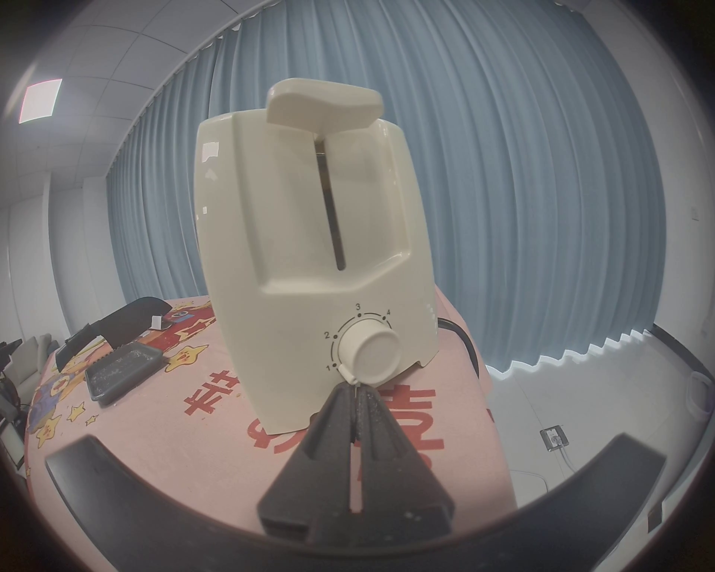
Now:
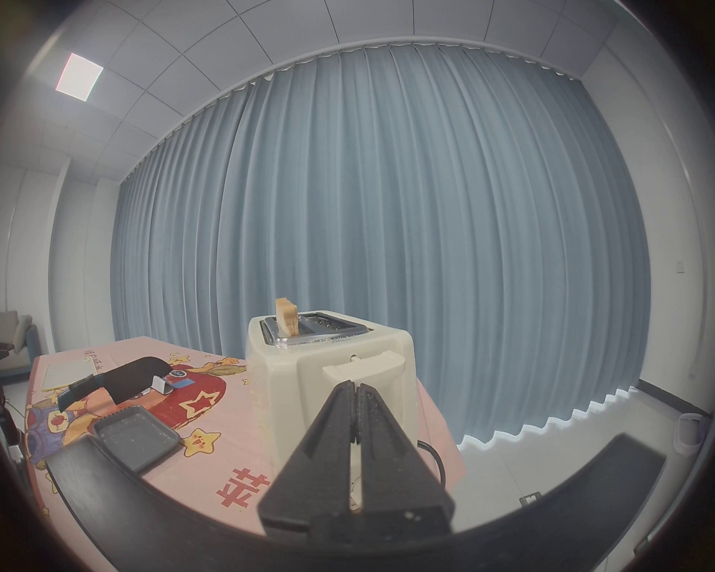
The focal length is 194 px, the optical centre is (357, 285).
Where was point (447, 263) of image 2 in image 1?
[452, 179]
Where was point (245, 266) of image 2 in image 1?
hidden
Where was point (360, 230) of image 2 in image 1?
hidden
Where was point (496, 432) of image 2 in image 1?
[513, 362]
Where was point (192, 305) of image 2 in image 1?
[198, 267]
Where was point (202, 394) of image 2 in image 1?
[199, 321]
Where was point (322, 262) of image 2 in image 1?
hidden
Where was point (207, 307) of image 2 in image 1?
hidden
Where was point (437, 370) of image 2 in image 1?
[451, 294]
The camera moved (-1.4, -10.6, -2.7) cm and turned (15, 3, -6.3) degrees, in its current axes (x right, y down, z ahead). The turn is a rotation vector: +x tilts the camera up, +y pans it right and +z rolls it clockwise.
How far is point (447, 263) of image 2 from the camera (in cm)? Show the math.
In image 1: (452, 179)
Lens distortion: too large to triangulate
Depth by eye ≈ 85.9 cm
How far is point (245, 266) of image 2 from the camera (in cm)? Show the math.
In image 1: hidden, so can't triangulate
Depth by eye ≈ 102.9 cm
